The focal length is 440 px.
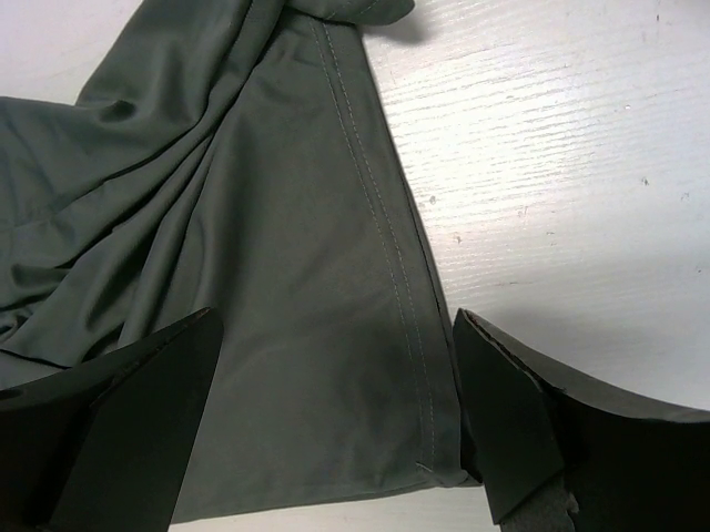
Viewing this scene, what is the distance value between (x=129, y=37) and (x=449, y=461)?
290 millimetres

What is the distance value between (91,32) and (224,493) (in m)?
0.298

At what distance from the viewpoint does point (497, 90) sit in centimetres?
19.8

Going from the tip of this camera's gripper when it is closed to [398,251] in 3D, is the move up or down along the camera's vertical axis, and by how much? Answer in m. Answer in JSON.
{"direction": "up", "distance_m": 0.027}

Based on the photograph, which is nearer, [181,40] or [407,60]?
[407,60]

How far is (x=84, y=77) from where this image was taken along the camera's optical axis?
0.269 metres

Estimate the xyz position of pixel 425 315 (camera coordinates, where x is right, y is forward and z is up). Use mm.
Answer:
(35, 220, -22)

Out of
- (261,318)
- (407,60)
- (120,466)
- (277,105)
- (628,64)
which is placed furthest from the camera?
(261,318)

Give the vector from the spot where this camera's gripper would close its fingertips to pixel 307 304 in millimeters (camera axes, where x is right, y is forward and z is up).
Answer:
(-20, 89, -1)

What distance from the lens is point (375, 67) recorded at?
0.700 feet

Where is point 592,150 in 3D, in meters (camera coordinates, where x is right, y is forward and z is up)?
(0.104, 0.189, 0.054)

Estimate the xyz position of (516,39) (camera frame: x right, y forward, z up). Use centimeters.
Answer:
(7.2, 19.3, 10.5)

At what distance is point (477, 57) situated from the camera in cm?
19.9

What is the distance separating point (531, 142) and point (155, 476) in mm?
191

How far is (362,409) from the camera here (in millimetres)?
237

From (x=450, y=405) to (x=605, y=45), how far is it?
17.8 cm

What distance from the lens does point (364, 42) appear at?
0.214m

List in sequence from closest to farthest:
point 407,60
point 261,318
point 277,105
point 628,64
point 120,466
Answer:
point 120,466, point 628,64, point 407,60, point 277,105, point 261,318

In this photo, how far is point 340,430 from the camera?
0.795ft

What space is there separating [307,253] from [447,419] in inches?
4.46

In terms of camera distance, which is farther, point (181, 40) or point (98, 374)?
point (181, 40)

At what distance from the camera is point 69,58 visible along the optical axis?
0.270 metres

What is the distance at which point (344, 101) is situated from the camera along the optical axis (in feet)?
0.717

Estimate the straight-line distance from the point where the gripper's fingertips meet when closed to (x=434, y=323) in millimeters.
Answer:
84

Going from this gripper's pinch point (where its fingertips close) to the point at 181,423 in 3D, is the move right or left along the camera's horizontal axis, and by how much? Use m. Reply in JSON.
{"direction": "left", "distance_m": 0.041}

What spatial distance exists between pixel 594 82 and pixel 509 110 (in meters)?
0.036

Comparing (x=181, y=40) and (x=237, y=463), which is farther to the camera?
(x=237, y=463)
